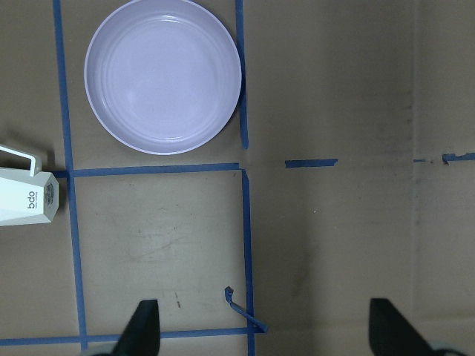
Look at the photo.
In the photo, the plate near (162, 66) is found to the left of the gripper.
Relative to the camera, the plate sits at a depth of 45.6 cm.
Looking through the wrist camera, the vertical separation between the gripper's forward line and the plate is 17.5 cm up.
